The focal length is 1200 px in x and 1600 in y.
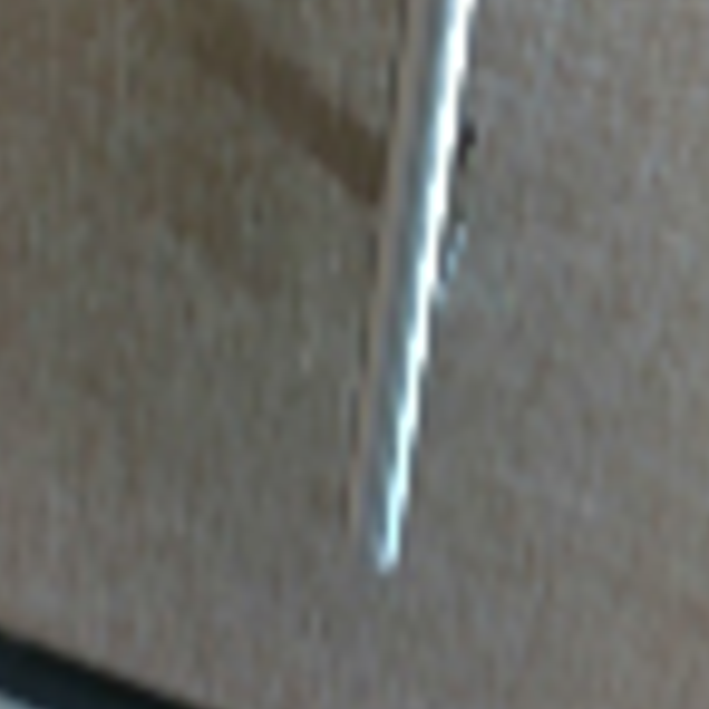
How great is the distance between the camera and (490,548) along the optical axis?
254 mm

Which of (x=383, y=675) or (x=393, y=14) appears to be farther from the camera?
(x=383, y=675)

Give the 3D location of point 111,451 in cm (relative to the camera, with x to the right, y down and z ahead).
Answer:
(-5.5, 1.7, 27.1)

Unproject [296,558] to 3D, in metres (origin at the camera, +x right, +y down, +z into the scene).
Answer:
(-0.013, 0.034, 0.270)

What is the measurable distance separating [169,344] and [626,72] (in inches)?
4.08

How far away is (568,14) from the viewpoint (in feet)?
0.662

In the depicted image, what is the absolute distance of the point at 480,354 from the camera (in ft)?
0.769

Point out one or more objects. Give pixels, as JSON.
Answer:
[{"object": "slim silver handle", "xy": [432, 179]}]

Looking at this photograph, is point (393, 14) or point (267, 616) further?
point (267, 616)

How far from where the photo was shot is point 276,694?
29.1 centimetres

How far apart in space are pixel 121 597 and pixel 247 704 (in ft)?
0.120

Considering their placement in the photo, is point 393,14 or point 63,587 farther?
point 63,587

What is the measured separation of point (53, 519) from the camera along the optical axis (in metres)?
0.285

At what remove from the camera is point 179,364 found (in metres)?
0.255

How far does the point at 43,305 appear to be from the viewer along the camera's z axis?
0.845ft

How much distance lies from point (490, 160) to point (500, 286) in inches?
0.77

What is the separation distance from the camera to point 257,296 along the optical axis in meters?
0.243

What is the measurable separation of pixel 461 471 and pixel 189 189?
0.070 metres
